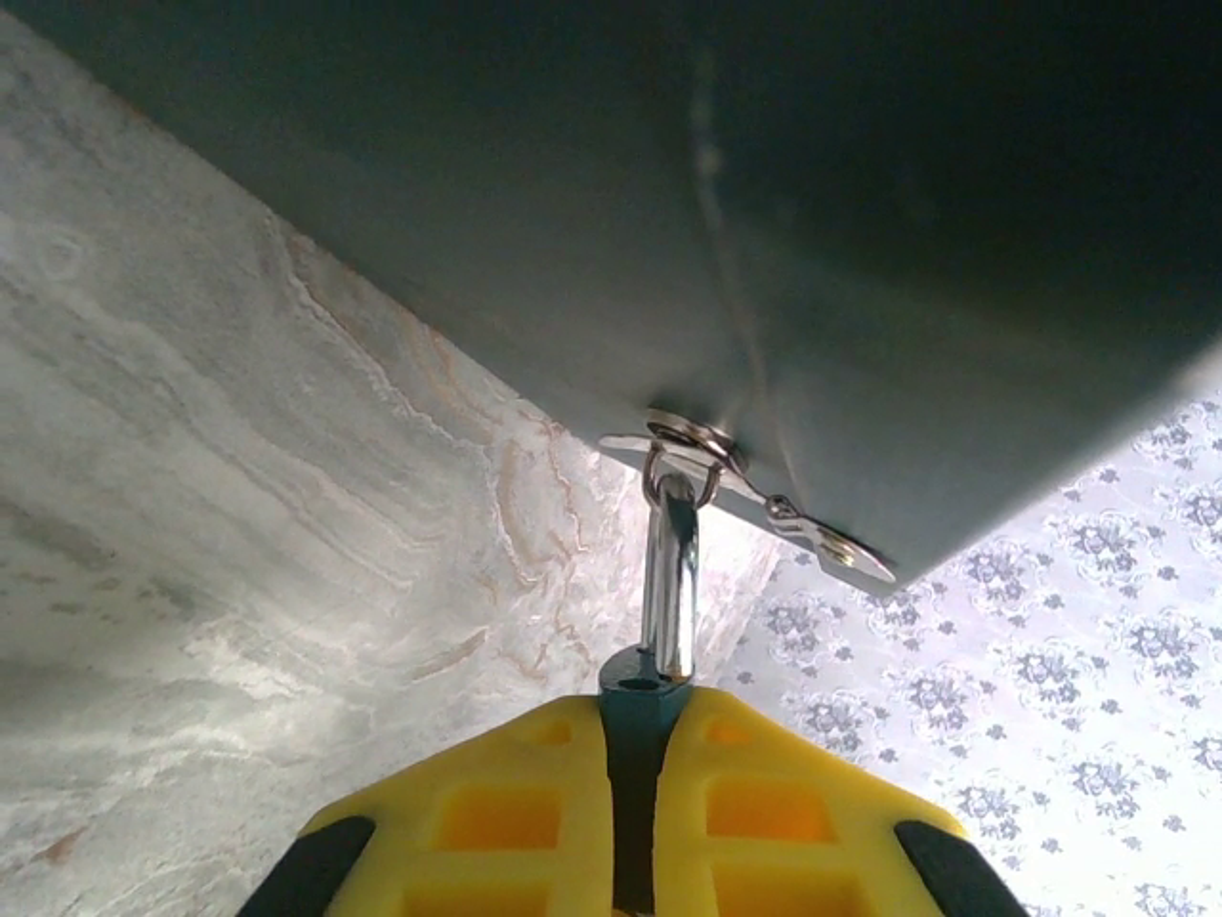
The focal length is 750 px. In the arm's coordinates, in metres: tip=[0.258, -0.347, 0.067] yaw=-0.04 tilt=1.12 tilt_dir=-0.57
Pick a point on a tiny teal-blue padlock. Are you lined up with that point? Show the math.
Tiny teal-blue padlock: at (642, 673)
Going straight down, the gripper lands at: (320, 562)
Offset right in the picture ≈ 0.005 m
Offset up in the picture ≈ 0.012 m, ignoring height (the point only appears below the landing spot because of the viewpoint)
Picture right, in the arm's axes = (cos(yaw), sin(yaw)) = (cos(-0.04), sin(-0.04)) = (0.999, -0.040)
Picture up, in the arm's axes = (-sin(yaw), cos(yaw)) = (0.040, 0.999)
Move = offset right × picture right + offset up × picture up = 0.005 × (0.999, -0.040) + 0.012 × (0.040, 0.999) = (0.005, 0.012) m
New position = tip + move = (0.258, -0.347) + (0.005, 0.012) = (0.263, -0.335) m
Length of the move = √(0.005² + 0.012²) = 0.013 m
Lined up (within 0.02 m)? 0.013 < 0.02, so yes
